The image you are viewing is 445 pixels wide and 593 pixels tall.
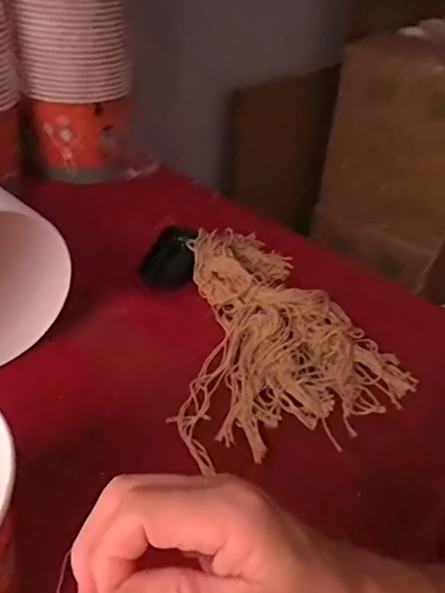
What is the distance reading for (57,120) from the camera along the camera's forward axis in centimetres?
74.7

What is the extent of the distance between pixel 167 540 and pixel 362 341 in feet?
1.255

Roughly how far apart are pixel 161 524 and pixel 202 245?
0.457 m

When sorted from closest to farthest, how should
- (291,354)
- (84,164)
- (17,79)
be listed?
(291,354), (17,79), (84,164)

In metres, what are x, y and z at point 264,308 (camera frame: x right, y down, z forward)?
(0.046, 0.013, 0.571)

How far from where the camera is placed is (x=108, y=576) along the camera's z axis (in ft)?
0.701

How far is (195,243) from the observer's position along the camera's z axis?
0.656 m

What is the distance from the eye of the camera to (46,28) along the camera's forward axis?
26.79 inches

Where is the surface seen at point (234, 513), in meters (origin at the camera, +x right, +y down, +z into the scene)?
(0.005, 0.089, 0.219)

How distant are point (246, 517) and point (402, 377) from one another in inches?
13.97

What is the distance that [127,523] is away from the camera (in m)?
0.216

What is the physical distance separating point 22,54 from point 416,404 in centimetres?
64.5

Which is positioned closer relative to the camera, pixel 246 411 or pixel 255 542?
pixel 255 542

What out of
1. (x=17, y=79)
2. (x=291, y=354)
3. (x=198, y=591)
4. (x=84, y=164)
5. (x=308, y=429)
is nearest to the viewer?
(x=198, y=591)

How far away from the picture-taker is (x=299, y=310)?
1.880 feet

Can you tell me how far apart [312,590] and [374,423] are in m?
0.285

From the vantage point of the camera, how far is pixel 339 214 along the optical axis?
0.797 m

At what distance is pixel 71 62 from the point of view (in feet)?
2.310

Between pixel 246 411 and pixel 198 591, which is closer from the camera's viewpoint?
pixel 198 591

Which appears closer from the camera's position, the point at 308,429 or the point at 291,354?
the point at 308,429

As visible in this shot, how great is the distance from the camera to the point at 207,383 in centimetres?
50.9

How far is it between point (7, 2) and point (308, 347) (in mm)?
562

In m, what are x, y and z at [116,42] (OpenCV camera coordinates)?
(-0.140, -0.338, 0.699)
